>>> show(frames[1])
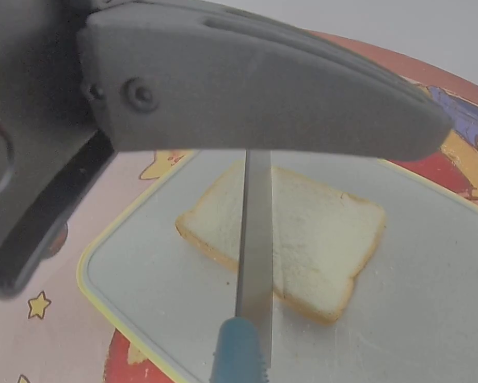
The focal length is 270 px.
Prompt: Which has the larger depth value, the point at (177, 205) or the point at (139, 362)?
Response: the point at (177, 205)

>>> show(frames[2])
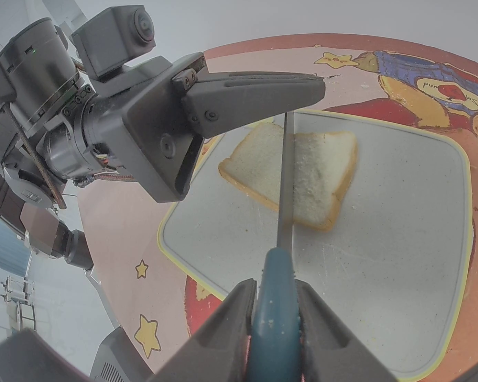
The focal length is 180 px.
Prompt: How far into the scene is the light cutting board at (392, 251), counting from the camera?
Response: 8.6 cm

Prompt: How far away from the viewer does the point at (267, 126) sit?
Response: 17.9 cm

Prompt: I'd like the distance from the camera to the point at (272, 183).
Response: 14.2 cm

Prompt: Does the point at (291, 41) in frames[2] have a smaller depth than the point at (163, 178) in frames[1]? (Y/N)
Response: N

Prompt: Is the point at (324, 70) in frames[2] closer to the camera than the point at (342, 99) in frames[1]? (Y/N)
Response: N

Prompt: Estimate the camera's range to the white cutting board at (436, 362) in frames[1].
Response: 9.7 cm

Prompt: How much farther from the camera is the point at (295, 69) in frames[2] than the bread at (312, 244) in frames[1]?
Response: 9.4 cm

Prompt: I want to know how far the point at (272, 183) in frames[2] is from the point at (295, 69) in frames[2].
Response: 21.6 cm

